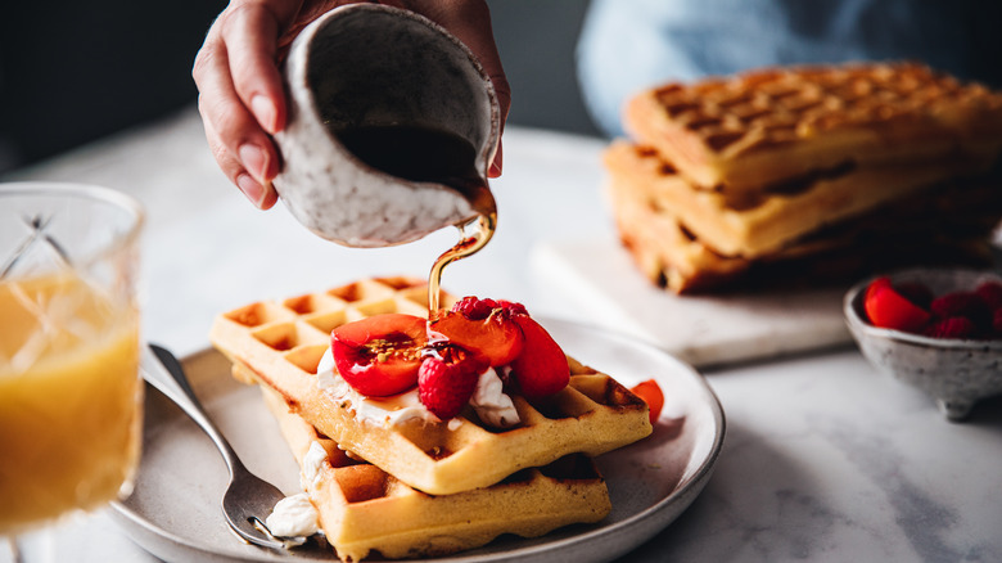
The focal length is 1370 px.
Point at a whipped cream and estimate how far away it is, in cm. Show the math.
Pixel: (411, 400)
Edge pixels: (321, 390), (517, 410)
Span in pixels = √((517 - 321)² + (410 - 390)²) = 197 px
Real span ≈ 6.5 cm
Depth = focal length × real span / span in pixels = 1370 × 6.5 / 197 = 45.2 cm
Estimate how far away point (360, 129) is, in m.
0.46
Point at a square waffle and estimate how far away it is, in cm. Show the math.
Pixel: (421, 444)
Edge pixels: (213, 332), (649, 432)
Span in pixels = √((649 - 213)² + (432 - 332)²) = 447 px
Real span ≈ 15.4 cm
Depth = focal length × real span / span in pixels = 1370 × 15.4 / 447 = 47.2 cm
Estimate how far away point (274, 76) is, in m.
0.42
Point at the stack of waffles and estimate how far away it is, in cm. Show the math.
Pixel: (423, 455)
Edge pixels: (211, 336), (608, 501)
Span in pixels = √((608 - 211)² + (501 - 336)²) = 430 px
Real span ≈ 14.3 cm
Depth = focal length × real span / span in pixels = 1370 × 14.3 / 430 = 45.6 cm
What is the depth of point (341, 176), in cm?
41.4
